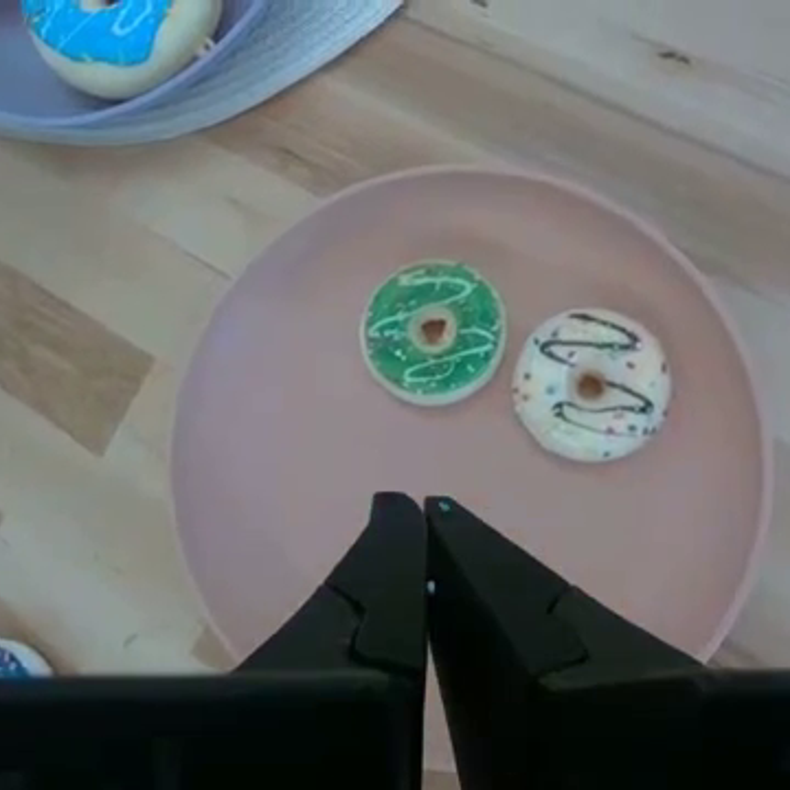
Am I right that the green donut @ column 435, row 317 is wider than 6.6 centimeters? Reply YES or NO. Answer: NO
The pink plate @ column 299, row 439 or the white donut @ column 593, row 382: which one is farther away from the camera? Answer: The pink plate
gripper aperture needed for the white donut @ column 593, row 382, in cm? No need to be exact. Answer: 5 centimeters
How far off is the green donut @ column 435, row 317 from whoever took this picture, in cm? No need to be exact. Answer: 24 centimeters
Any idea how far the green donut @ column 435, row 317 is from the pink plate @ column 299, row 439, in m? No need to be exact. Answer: 0.07 meters
